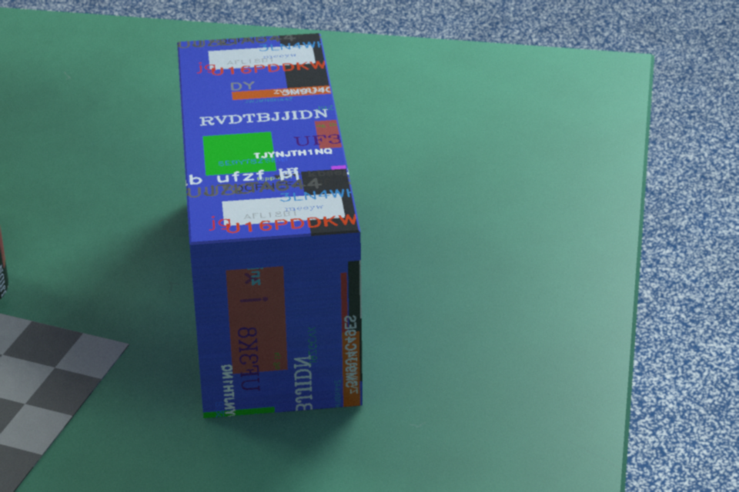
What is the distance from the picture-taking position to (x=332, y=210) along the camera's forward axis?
2.367ft

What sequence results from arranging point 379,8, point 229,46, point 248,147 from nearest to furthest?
point 248,147 → point 229,46 → point 379,8

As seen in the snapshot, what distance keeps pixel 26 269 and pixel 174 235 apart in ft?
0.241

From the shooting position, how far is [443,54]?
1.017 meters

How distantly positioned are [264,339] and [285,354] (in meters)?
0.012

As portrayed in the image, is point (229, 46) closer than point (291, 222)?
No

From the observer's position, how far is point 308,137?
0.768 m

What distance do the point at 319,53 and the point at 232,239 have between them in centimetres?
15.5

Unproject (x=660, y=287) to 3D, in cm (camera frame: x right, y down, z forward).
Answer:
(31.7, 4.5, 193.4)

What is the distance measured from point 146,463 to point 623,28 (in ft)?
5.869

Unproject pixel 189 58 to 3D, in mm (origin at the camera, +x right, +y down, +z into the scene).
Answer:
(-84, -88, 827)

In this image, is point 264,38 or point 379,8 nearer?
point 264,38

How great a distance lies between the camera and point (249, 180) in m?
0.740

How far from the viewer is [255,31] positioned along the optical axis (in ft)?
3.418

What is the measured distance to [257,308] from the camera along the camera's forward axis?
72.5cm

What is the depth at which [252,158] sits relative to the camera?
754 mm

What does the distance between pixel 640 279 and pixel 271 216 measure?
1274mm

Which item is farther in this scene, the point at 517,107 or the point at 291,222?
the point at 517,107

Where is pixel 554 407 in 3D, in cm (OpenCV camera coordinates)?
(7.9, 6.9, 76.0)

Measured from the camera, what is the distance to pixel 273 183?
738 mm

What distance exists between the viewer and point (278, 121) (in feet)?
2.557

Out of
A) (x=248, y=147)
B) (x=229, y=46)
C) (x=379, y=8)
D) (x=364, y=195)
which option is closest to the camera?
(x=248, y=147)

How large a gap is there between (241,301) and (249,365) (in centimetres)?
3.3
